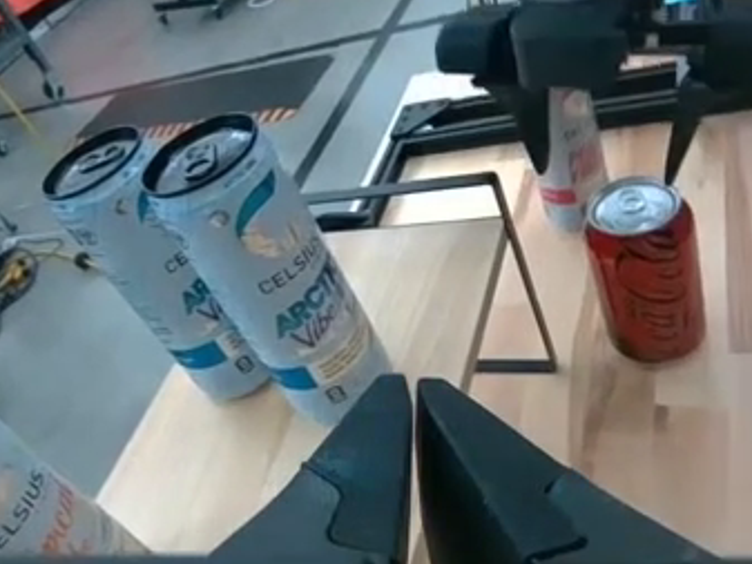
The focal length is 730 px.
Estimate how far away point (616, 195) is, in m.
0.45
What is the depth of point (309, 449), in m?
0.37
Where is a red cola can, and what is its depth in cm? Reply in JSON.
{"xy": [639, 230], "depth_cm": 42.2}
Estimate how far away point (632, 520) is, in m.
0.06
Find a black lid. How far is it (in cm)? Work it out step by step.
Position in the image: (197, 159)
Endpoints: (149, 189), (253, 120)
Size in pixels = √((253 - 149)² + (189 - 120)²) = 125 px
True size ≈ 5.1 cm
Distance from the camera = focal length · true size / size in pixels = 730 · 5.1 / 125 = 29.8 cm
